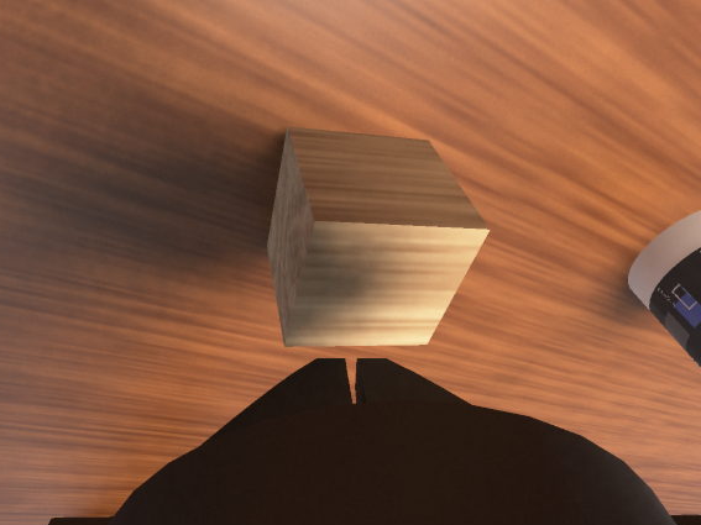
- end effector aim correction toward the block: 0.005 m to the right, 0.021 m up
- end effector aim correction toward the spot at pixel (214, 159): 0.037 m to the left, 0.030 m up
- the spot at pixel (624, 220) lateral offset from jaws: 0.117 m to the right
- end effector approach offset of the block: 0.024 m
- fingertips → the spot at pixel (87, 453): 0.199 m
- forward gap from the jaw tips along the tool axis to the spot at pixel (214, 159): 0.062 m
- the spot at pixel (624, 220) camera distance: 0.196 m
